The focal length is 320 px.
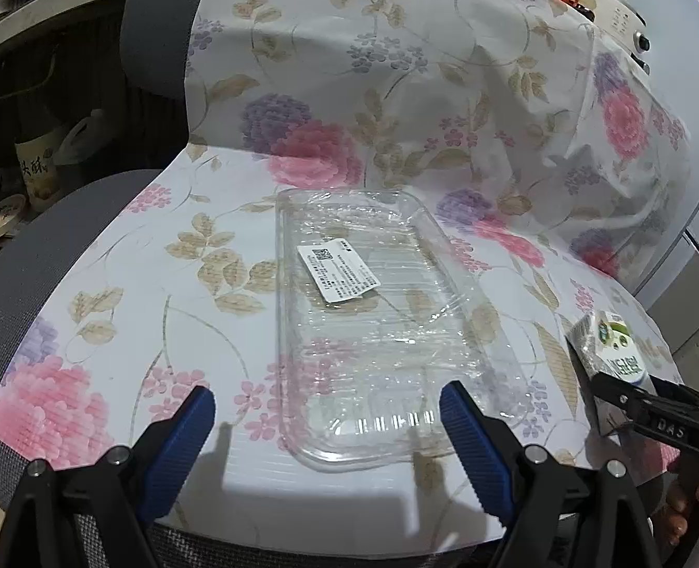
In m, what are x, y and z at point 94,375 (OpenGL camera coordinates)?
(-0.137, -0.048, -0.128)

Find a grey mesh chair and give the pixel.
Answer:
(15, 288)

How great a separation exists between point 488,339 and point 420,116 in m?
0.231

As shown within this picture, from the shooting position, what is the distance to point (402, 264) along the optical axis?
247 mm

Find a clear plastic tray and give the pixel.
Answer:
[369,330]

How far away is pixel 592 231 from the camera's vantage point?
1.286 feet

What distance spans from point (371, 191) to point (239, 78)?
19.4 cm

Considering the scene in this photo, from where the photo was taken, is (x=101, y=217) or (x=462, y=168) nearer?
(x=101, y=217)

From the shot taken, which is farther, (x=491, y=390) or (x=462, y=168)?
(x=462, y=168)

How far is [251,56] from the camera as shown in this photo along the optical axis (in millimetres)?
251

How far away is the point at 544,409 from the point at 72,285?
33.4 cm

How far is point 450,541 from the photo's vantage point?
0.110 meters

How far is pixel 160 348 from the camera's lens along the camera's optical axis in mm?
154

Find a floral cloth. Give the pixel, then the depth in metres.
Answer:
(380, 85), 0.274 metres

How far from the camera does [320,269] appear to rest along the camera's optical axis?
224mm

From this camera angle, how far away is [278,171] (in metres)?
0.333

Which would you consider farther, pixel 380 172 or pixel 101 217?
pixel 380 172

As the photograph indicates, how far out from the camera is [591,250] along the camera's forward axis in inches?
16.42

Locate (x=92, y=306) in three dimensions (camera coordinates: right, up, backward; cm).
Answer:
(-16.2, -1.2, -15.5)

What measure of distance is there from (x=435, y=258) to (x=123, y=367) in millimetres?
242

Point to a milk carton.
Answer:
(614,351)

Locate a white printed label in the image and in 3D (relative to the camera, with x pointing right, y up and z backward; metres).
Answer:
[338,273], at (-0.008, 0.008, -0.223)
